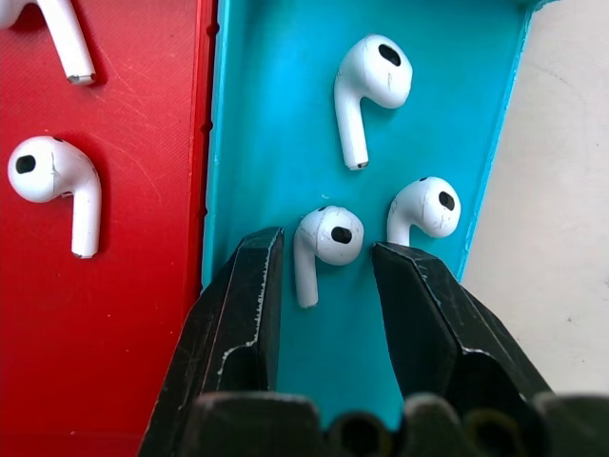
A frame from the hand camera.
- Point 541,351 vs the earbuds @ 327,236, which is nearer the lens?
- The earbuds @ 327,236
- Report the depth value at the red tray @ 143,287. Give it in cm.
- 10.0 cm
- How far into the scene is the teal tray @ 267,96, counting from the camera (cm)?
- 9.3 cm
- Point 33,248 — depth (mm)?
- 96 mm
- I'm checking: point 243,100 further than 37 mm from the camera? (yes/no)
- Yes
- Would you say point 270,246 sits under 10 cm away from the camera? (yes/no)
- Yes
